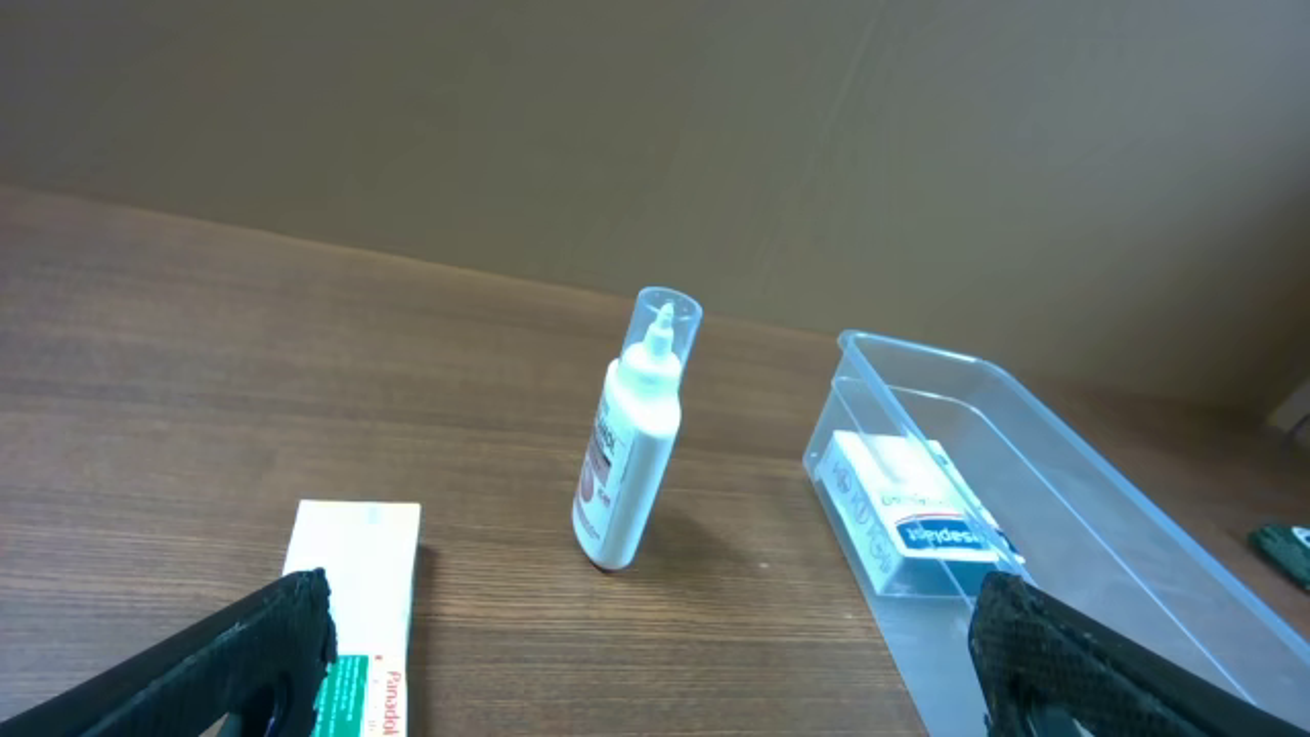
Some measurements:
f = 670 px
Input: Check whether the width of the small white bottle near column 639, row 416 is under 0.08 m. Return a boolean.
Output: true
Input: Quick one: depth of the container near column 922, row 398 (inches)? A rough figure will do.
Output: 18 in
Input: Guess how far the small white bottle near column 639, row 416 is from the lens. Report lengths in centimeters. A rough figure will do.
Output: 29 cm
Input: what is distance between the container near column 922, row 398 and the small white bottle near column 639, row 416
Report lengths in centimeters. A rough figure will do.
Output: 26 cm
